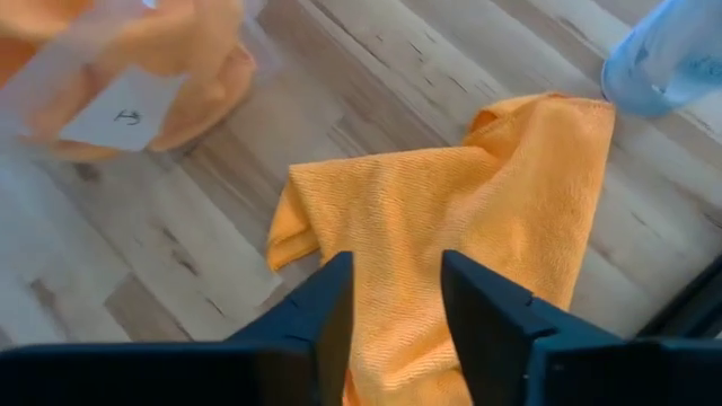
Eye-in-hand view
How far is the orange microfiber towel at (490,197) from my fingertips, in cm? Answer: 15.1
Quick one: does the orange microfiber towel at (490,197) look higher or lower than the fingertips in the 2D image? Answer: higher
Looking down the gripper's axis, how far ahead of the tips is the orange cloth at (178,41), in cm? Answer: 13.0
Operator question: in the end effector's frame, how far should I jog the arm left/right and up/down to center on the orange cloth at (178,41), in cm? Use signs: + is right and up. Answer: (-11.8, 7.0)
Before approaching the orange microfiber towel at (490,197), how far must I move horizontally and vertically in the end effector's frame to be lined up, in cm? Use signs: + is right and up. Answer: (7.0, -2.5)
